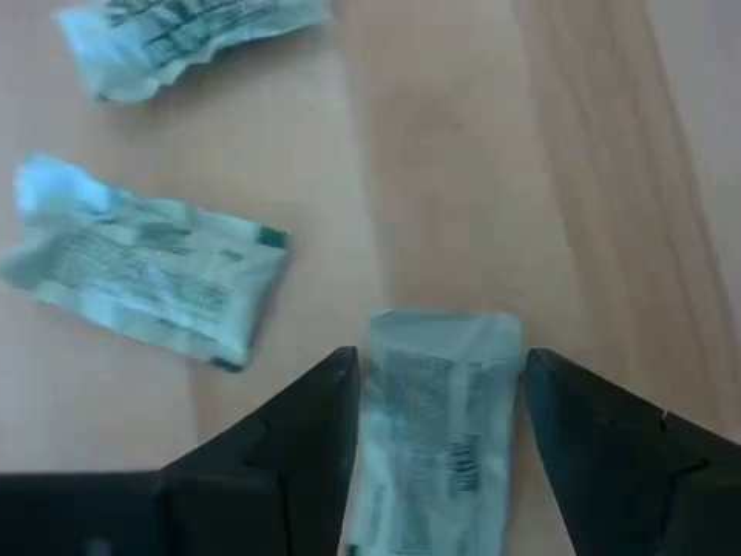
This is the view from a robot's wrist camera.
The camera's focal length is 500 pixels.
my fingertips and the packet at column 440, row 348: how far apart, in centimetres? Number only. 0.5
